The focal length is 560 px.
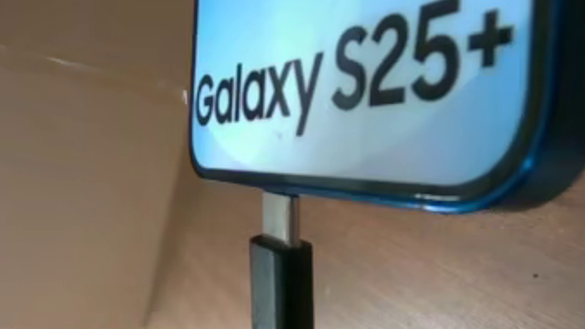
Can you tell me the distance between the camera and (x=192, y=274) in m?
0.743

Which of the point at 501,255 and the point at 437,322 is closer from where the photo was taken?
the point at 501,255

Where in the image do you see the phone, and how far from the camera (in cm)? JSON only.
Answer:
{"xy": [383, 25], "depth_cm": 6.4}

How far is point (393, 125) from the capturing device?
0.061 meters

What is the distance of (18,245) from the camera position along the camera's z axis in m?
0.790

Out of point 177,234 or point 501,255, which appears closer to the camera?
point 501,255

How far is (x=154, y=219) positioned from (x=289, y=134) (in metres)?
0.829

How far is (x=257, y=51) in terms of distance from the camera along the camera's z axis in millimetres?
85

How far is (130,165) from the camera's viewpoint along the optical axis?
2.765ft

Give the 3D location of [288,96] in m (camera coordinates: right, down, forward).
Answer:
(-0.001, -0.009, 0.078)

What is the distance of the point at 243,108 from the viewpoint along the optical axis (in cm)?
8.8

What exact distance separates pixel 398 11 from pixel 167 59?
0.817m

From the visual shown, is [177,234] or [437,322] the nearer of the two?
[437,322]

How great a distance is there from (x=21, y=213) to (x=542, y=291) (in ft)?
2.323

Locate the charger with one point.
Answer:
(281, 281)

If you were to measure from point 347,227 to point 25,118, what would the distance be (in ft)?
1.718

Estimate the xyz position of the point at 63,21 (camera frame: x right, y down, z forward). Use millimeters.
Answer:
(-313, -195, 769)

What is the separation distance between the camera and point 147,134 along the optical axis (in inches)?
33.32

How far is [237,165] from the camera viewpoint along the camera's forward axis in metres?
0.088
